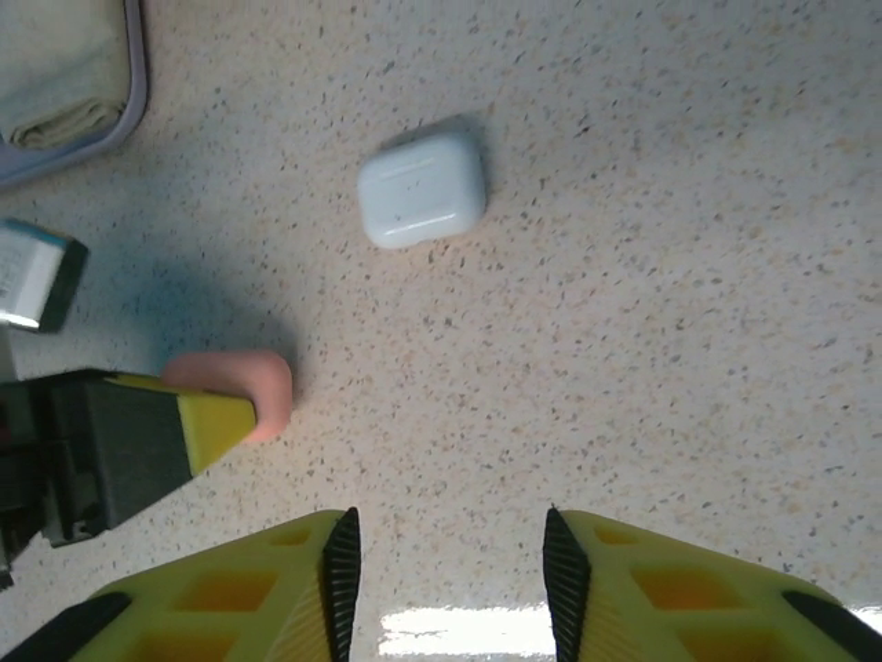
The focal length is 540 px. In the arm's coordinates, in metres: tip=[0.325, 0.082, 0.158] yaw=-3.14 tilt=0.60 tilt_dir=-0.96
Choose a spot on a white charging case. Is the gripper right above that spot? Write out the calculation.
White charging case: pixel (422, 186)
Spot straight below the gripper: (577, 423)
Offset right in the picture: about -0.060 m
Offset up in the picture: about 0.103 m
Picture right, in the arm's axes = (cos(yaw), sin(yaw)) = (cos(-3.14), sin(-3.14)) = (-1.000, -0.002)
Picture up, in the arm's axes = (-sin(yaw), cos(yaw)) = (0.002, -1.000)
Move = offset right * picture right + offset up * picture up = -0.060 * (-1.000, -0.002) + 0.103 * (0.002, -1.000) = (0.060, -0.103) m
Target = tip + move = (0.325, 0.082) + (0.060, -0.103) = (0.385, -0.021) m
Distance to move = sqrt(0.060^2 + (-0.103)^2) = 0.119 m
Lined up (within 0.02 m)? 0.119 >= 0.02, so no
